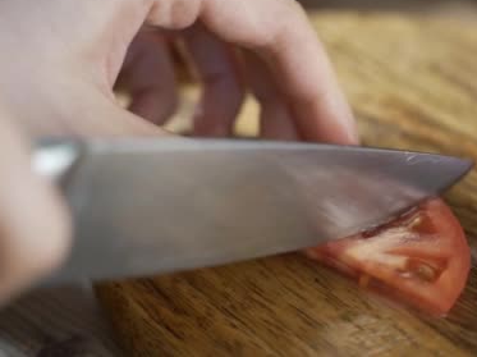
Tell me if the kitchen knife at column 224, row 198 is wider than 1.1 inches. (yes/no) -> Yes
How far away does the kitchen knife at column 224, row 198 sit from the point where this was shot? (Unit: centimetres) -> 49.9
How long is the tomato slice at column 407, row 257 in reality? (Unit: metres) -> 0.069
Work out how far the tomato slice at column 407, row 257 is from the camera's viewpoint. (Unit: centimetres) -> 57.2
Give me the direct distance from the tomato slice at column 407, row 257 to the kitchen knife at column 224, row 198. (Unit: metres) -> 0.105
